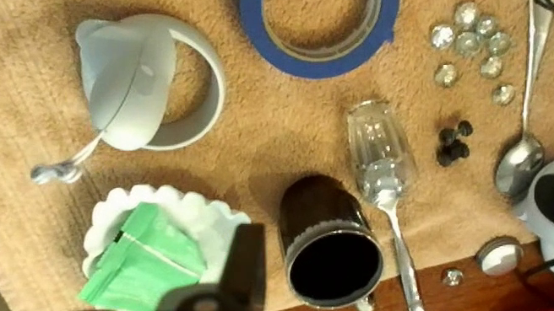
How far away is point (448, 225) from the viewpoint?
54.7 cm

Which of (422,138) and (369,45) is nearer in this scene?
(369,45)

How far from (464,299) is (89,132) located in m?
0.388

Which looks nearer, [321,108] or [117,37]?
[117,37]

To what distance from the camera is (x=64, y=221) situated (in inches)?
19.49

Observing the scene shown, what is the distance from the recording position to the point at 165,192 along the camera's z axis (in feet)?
1.458

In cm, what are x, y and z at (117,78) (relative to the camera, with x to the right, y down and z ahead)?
(-8.7, -4.2, 34.9)

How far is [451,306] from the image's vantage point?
60.6 cm

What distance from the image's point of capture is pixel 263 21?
0.412 metres

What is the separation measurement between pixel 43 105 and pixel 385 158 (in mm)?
249

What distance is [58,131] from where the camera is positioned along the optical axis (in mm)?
457

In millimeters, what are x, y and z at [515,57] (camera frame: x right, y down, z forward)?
(186, -76, 475)

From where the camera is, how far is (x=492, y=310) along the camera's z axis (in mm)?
617

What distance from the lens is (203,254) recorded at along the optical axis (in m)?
0.514

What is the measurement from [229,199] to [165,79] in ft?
0.493

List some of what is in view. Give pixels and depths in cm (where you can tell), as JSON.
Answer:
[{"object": "scalloped bowl", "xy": [223, 216]}, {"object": "glass cup", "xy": [377, 132]}, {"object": "black mug", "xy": [317, 207], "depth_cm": 45.6}, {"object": "white controller", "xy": [131, 85], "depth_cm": 34.6}, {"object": "spoon", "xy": [403, 254], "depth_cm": 55.1}]

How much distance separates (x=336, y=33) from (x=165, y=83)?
0.136 m

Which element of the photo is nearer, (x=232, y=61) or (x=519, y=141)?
(x=232, y=61)
